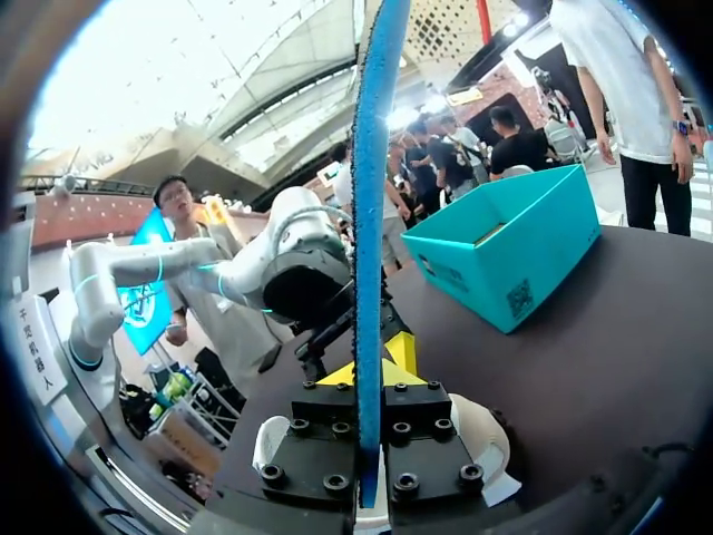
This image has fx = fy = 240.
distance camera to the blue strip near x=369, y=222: 0.05 metres.
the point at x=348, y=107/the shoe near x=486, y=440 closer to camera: The shoe near x=486, y=440.
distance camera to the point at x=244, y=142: 4.75 metres.
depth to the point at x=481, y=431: 0.11 metres.
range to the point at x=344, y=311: 0.25 metres.
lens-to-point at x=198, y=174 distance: 4.08 metres.
